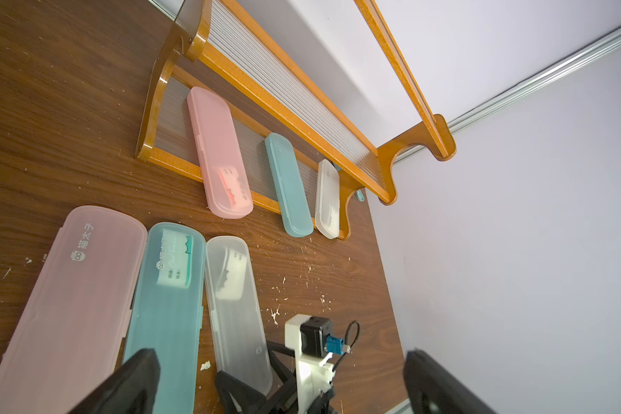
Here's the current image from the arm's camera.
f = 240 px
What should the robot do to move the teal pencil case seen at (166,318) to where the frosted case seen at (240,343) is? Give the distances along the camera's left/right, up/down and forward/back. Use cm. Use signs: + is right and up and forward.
7.2, -5.3, 5.5
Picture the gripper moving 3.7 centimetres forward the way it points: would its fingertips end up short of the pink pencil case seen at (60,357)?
Yep.
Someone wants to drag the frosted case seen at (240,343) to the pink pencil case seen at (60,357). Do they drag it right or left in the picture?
left
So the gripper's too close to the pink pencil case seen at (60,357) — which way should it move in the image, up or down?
up
